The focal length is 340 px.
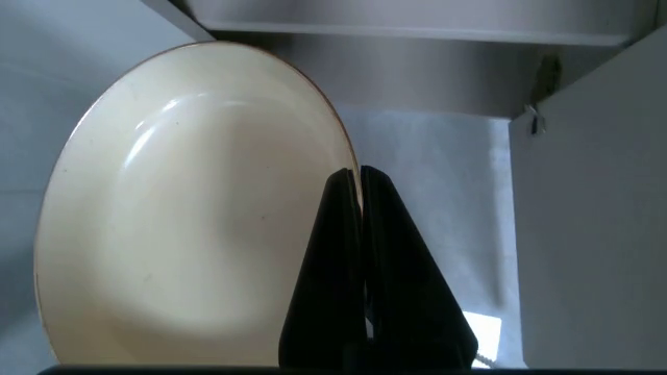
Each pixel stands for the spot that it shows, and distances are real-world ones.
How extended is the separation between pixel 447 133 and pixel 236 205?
1.931 feet

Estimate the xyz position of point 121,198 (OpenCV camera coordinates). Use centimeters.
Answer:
(-10.5, 0.7, 17.0)

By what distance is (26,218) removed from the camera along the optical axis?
621 mm

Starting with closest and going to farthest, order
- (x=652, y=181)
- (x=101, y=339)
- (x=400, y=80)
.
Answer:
(x=101, y=339)
(x=652, y=181)
(x=400, y=80)

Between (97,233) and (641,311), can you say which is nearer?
(97,233)

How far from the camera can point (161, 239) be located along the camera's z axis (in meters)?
0.17

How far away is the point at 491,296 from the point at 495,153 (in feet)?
0.91

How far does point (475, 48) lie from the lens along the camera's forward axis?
548mm

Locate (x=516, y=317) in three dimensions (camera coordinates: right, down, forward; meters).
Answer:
(0.350, 0.252, 0.650)

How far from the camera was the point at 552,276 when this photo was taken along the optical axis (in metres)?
0.43

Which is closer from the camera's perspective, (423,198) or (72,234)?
(72,234)

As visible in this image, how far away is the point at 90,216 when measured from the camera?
0.531 feet

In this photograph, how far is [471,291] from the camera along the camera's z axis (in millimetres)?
669

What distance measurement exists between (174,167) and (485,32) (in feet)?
0.88

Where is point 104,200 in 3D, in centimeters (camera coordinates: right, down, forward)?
(-11.1, 0.8, 16.6)

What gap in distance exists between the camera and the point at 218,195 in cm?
17.2

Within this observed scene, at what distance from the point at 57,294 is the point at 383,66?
1.766 feet

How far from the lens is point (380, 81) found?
1.907 ft

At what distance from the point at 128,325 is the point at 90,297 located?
0.02m

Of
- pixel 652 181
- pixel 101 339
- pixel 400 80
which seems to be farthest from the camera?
pixel 400 80

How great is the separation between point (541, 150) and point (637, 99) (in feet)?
0.60

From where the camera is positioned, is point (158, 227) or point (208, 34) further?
point (208, 34)

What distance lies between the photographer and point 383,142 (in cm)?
70.6
